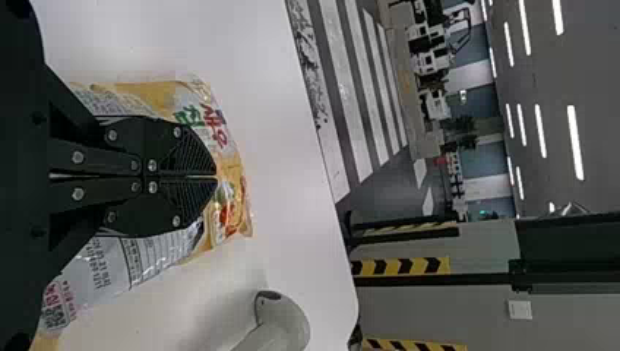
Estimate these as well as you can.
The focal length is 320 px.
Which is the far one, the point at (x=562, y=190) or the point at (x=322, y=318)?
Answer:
the point at (x=562, y=190)
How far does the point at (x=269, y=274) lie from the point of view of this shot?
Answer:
about 0.44 m
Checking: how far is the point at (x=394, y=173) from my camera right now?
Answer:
about 4.71 m
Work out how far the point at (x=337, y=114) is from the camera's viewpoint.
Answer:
about 2.97 m
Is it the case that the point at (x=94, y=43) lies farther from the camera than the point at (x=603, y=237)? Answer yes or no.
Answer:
no
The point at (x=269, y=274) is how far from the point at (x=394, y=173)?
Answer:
about 4.44 m
